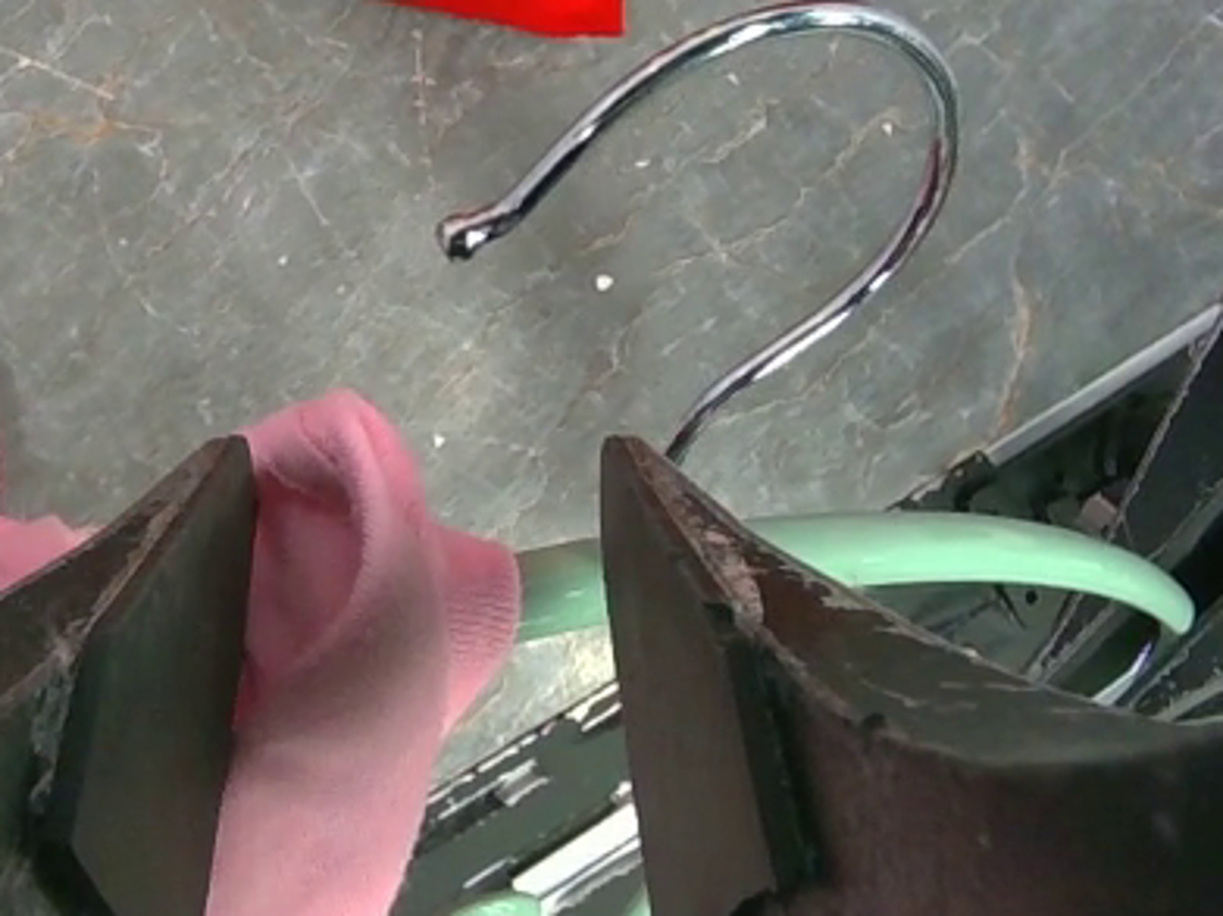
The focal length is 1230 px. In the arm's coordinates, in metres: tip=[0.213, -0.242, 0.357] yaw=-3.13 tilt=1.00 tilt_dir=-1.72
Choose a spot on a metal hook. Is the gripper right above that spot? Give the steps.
Metal hook: pixel (824, 317)
Spot straight below the gripper: (424, 455)
Offset right in the picture ~ 0.262 m
Offset up in the picture ~ 0.047 m
Picture right, in the arm's axes = (cos(yaw), sin(yaw)) = (cos(-3.13), sin(-3.13)) = (-1.000, -0.012)
Picture up, in the arm's axes = (-sin(yaw), cos(yaw)) = (0.012, -1.000)
Move = offset right * picture right + offset up * picture up = 0.262 * (-1.000, -0.012) + 0.047 * (0.012, -1.000) = (-0.261, -0.050) m
New position = tip + move = (0.213, -0.242) + (-0.261, -0.050) = (-0.048, -0.292) m
Distance to move = sqrt((-0.261)**2 + (-0.050)**2) = 0.266 m
Lined up (within 0.02 m)? 0.266 >= 0.02, so no
